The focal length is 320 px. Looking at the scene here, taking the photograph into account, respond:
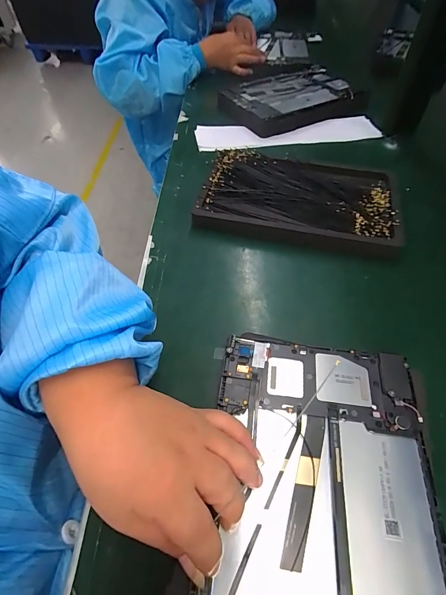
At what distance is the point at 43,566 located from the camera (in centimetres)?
23.5

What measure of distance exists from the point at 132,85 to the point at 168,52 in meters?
0.100

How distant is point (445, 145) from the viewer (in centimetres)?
47.6

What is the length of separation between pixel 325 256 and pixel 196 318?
0.542 ft

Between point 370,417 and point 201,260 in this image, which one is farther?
point 201,260

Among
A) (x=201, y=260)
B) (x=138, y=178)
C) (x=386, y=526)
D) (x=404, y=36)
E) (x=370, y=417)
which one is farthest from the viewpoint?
(x=138, y=178)

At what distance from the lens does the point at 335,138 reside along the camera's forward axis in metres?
0.535

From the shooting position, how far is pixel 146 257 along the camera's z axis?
0.386 meters

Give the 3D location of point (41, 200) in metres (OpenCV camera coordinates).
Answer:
(-0.134, -0.071, 0.239)

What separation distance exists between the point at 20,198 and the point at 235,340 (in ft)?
0.635

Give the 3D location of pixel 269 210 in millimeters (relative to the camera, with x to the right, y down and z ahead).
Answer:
(60, -111, 414)

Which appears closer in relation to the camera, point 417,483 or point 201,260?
point 417,483

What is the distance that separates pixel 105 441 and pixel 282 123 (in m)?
0.537

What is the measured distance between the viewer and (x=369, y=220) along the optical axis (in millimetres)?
384

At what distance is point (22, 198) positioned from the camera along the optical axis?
0.741ft

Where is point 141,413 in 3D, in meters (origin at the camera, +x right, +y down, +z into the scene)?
(-0.050, 0.071, 0.198)

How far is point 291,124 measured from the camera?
53.8 cm

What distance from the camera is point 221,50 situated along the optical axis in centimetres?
69.1

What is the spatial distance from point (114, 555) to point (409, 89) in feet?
2.410

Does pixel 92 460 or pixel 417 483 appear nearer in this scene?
pixel 92 460

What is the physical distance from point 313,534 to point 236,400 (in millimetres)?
96

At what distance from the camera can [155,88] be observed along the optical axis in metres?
0.706

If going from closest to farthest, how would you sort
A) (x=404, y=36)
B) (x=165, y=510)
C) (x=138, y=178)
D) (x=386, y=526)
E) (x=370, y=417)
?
(x=165, y=510), (x=386, y=526), (x=370, y=417), (x=404, y=36), (x=138, y=178)
